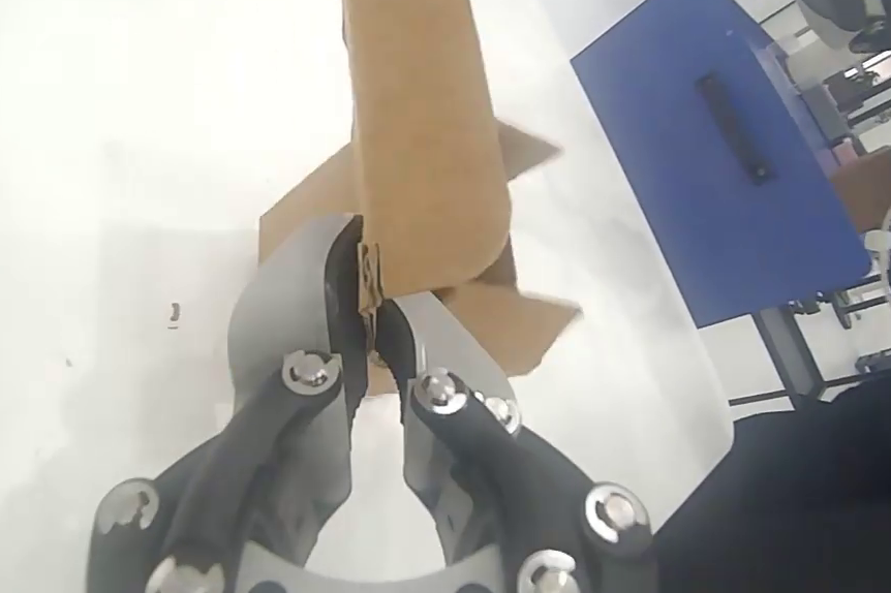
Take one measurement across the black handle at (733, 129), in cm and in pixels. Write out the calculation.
Real span ~ 13.5 cm
Endpoints: (703, 78), (764, 181)
Span in the image = sqrt((764 - 703)**2 + (181 - 78)**2) = 120 px
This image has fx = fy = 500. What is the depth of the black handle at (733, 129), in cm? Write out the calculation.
Distance from the camera = focal length * real span / span in the image = 500 * 13.5 / 120 = 56.2 cm
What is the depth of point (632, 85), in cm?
62.0
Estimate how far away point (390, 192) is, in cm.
9.4
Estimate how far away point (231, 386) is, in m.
0.21
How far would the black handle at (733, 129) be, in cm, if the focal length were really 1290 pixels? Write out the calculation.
Distance from the camera = focal length * real span / span in the image = 1290 * 13.5 / 120 = 145.1 cm
